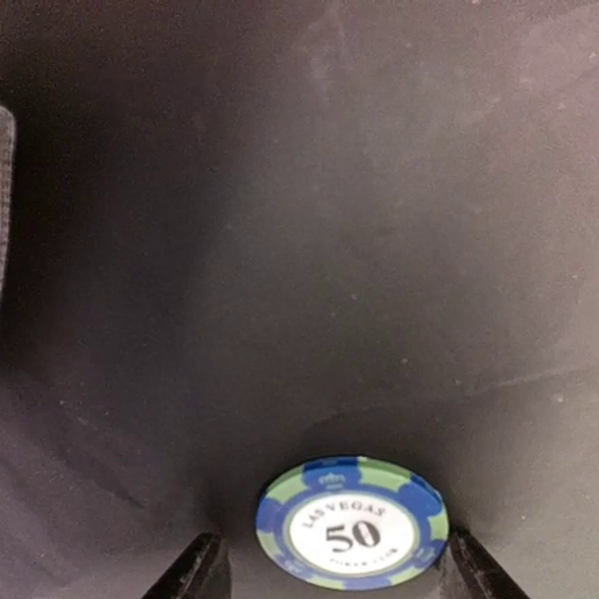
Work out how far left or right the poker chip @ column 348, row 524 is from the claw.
0.1 inches to the right.
